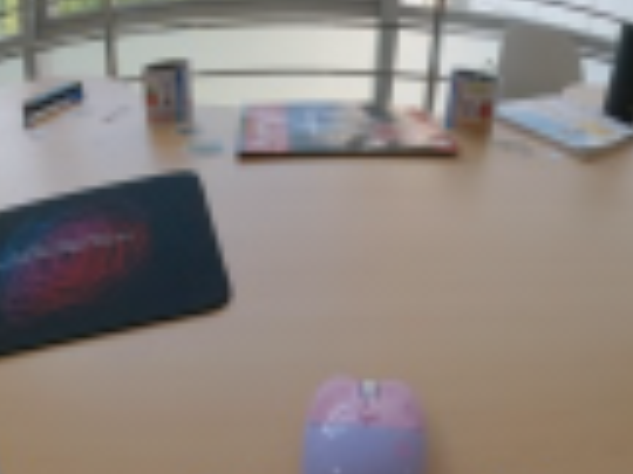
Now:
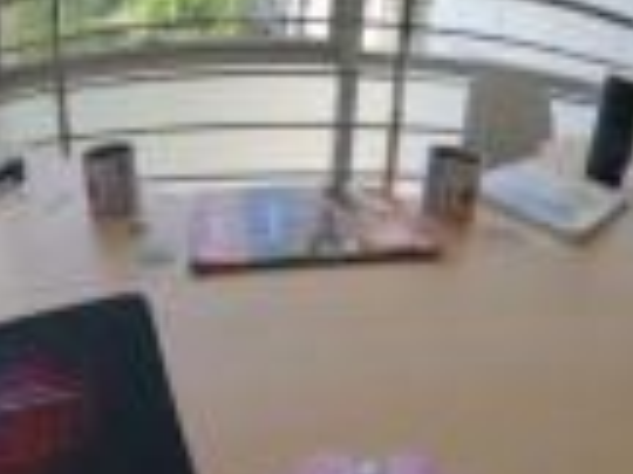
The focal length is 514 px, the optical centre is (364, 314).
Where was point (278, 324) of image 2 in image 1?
[311, 194]
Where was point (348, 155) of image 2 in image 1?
[388, 99]
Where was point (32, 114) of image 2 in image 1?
[78, 59]
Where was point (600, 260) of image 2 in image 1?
[608, 179]
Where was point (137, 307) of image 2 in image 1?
[189, 180]
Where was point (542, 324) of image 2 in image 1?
[544, 210]
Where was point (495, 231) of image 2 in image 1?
[510, 143]
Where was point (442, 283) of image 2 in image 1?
[460, 182]
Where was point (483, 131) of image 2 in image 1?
[515, 81]
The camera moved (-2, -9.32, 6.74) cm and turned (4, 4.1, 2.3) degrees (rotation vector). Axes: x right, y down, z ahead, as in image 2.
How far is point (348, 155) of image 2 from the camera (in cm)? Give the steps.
Same point in image 1: (388, 99)
Lens distortion: too large to triangulate
Depth ≈ 196.5 cm
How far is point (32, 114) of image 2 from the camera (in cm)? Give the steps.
Same point in image 1: (78, 59)
Lens distortion: too large to triangulate
Depth ≈ 163.1 cm
